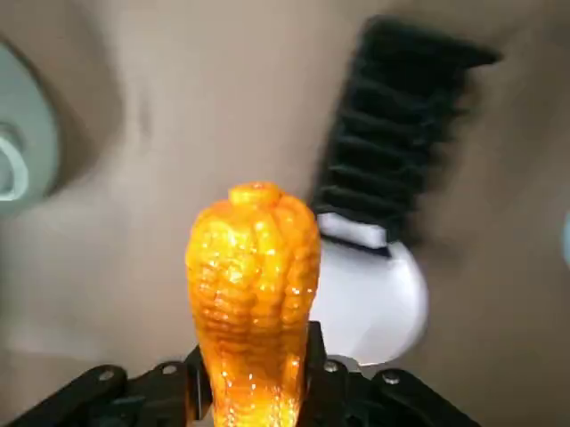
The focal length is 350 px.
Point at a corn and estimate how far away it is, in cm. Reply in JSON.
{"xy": [254, 285], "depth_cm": 11.3}
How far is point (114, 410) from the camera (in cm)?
9.5
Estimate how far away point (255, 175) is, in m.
0.442
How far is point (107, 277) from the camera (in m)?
0.521
